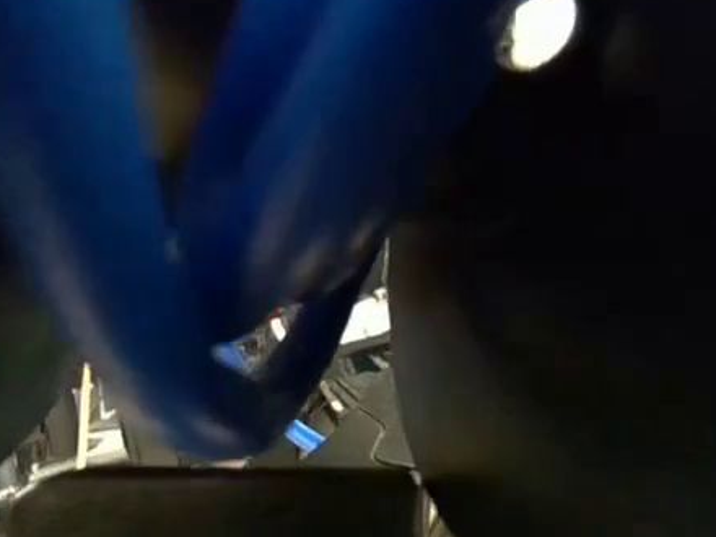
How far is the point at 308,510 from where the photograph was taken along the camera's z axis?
1.36 inches

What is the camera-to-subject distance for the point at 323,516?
3.5cm

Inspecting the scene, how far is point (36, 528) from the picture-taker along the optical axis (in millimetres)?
36

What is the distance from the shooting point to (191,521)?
1.39 inches

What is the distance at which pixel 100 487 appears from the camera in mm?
35

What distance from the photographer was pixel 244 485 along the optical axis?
3.5cm
